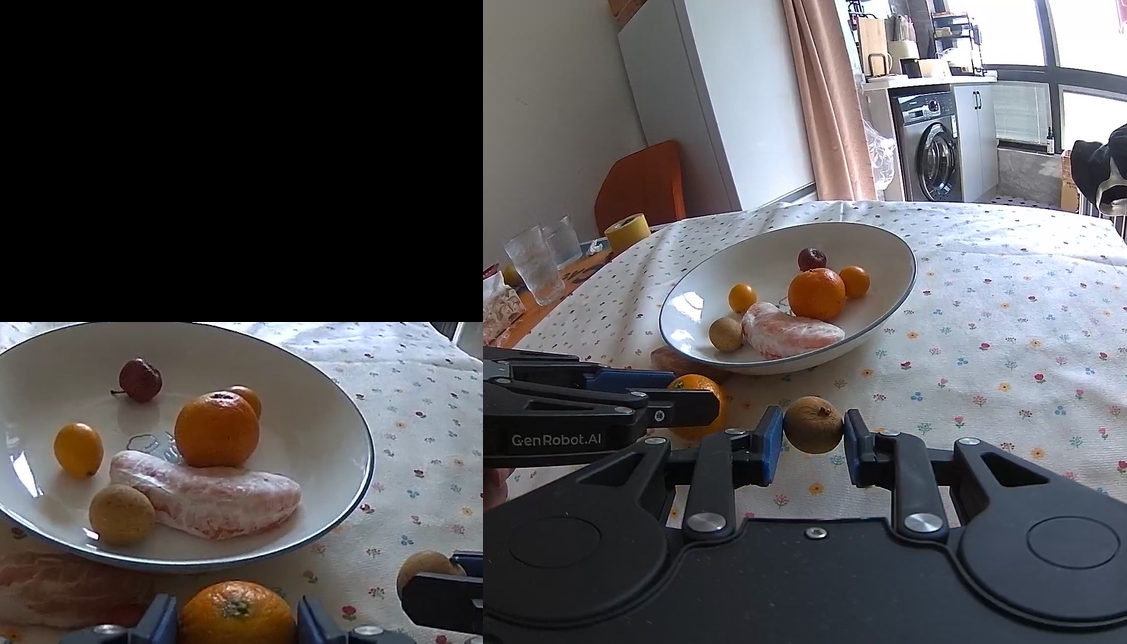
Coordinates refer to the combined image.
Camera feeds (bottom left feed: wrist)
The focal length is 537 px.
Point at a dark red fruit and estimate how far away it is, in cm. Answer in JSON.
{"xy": [140, 379], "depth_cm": 30.1}
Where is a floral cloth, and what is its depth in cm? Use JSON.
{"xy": [461, 461], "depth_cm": 33.2}
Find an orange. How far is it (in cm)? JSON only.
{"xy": [236, 640], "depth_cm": 13.0}
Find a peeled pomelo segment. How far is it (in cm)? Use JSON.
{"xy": [210, 498], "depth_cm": 22.8}
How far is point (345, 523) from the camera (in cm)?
27.0
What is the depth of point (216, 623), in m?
0.13
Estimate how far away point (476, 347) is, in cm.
126.4
